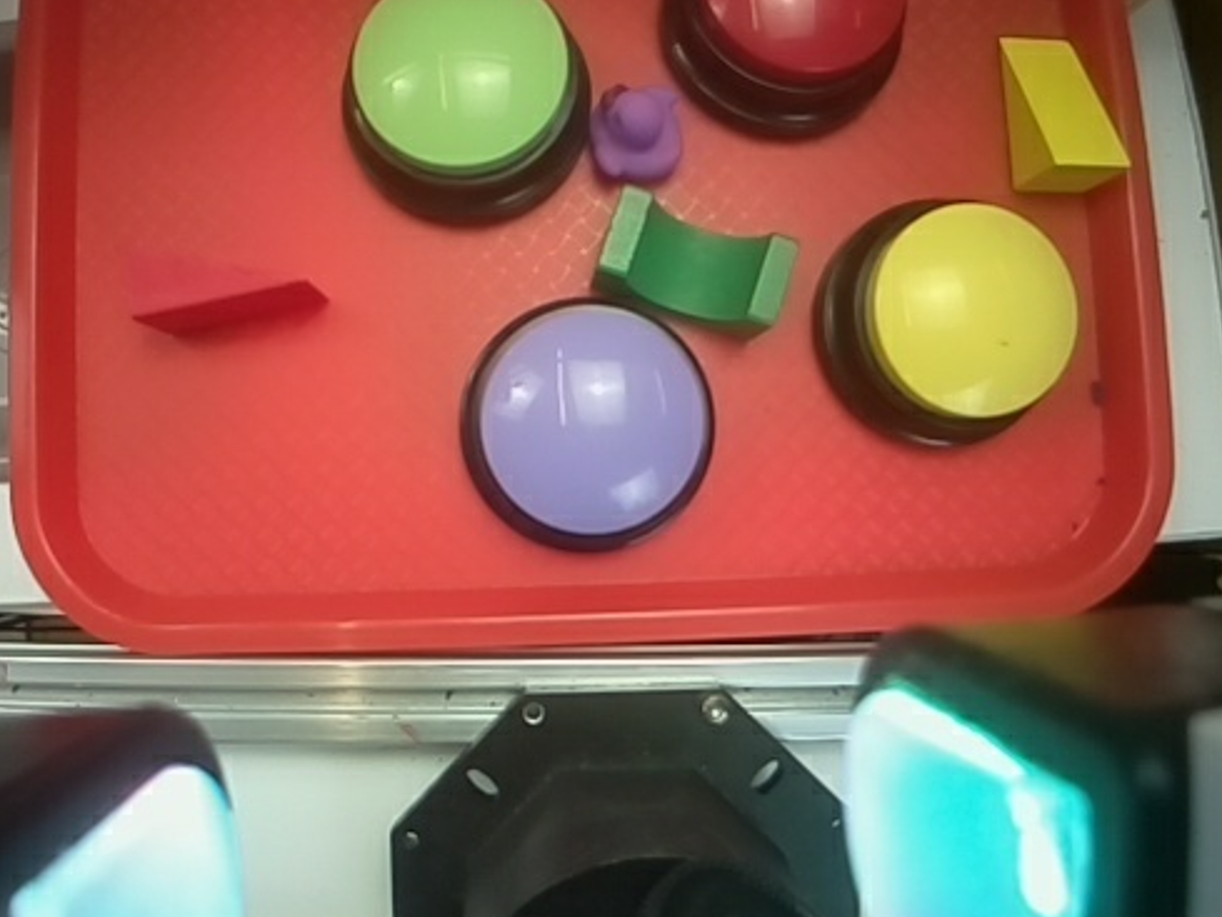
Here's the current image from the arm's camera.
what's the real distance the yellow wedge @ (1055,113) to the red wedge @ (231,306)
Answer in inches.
about 11.9 inches

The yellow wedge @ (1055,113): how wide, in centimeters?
about 3.6 centimeters

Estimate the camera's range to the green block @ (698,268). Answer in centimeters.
about 28.4 centimeters

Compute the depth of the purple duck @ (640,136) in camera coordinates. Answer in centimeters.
about 28.4 centimeters

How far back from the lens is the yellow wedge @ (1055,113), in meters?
about 0.289 meters

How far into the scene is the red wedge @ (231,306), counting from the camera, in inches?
about 10.9 inches

